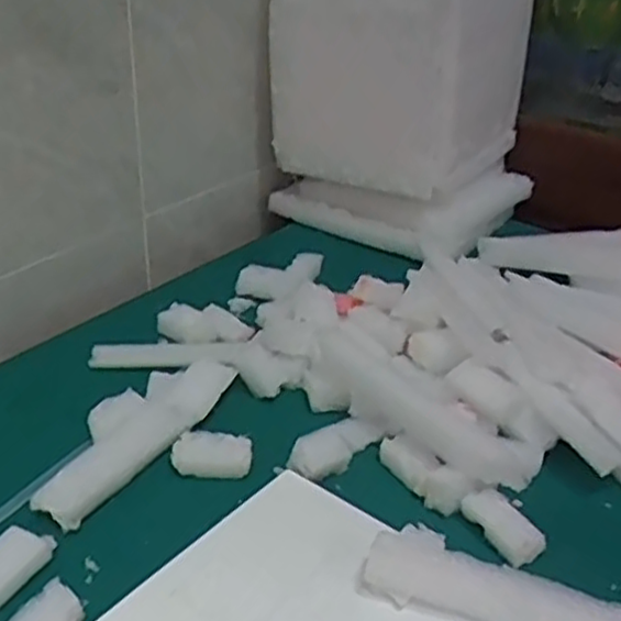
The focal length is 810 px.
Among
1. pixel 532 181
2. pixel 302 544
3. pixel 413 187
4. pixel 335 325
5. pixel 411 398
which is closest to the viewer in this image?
pixel 302 544

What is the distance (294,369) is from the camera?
64.2 centimetres

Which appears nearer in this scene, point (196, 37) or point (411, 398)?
point (411, 398)

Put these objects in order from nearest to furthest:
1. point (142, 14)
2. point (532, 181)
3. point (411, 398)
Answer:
point (411, 398), point (142, 14), point (532, 181)

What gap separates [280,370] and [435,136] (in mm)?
287

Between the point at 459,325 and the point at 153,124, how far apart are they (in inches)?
13.62

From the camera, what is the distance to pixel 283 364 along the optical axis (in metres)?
0.647

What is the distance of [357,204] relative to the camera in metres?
0.854

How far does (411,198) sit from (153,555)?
17.65 inches

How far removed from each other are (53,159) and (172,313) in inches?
6.48

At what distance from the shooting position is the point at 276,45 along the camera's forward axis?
805 mm

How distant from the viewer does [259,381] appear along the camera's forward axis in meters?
0.638

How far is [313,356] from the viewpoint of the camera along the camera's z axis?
635 millimetres

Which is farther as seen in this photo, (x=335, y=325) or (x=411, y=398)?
(x=335, y=325)

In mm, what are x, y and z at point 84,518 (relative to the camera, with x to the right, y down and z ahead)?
(-146, 134, 515)

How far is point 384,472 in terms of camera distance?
574 mm

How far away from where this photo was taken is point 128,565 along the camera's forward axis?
0.502 metres

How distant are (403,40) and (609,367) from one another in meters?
0.341

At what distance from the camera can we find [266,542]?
48.4 cm

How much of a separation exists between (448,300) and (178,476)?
0.268 meters

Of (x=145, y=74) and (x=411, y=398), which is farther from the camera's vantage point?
(x=145, y=74)

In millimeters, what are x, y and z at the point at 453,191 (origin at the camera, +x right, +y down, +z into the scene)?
(144, -119, 815)

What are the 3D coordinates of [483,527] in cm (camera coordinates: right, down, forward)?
(11.3, 14.2, 52.4)
